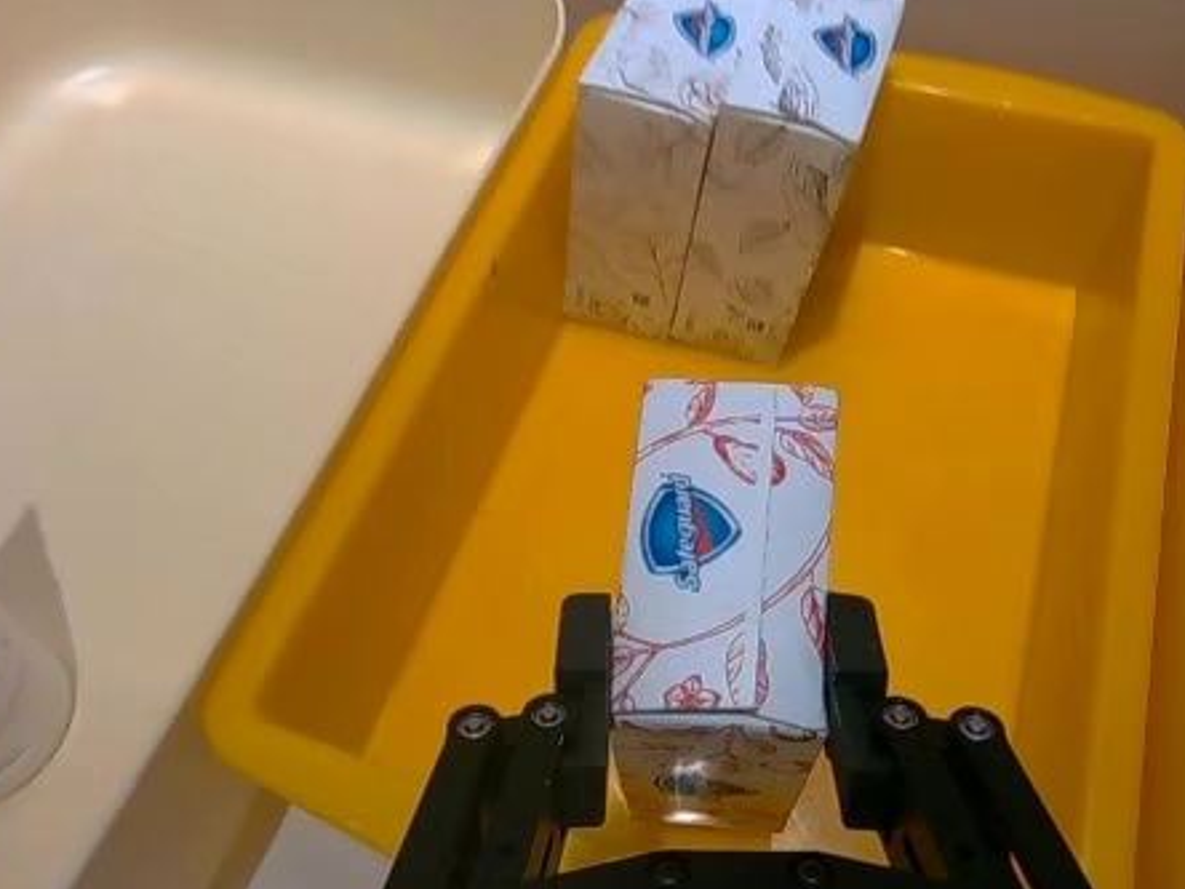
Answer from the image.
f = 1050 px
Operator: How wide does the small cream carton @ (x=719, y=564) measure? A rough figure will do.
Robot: Approx. 3 cm
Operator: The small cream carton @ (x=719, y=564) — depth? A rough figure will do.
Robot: Approx. 16 cm
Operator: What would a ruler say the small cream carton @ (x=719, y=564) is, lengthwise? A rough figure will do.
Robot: Approx. 8 cm
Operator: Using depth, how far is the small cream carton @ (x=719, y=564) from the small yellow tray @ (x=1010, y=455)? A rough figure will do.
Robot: Approx. 18 cm
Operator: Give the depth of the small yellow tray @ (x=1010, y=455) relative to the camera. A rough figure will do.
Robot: Approx. 31 cm
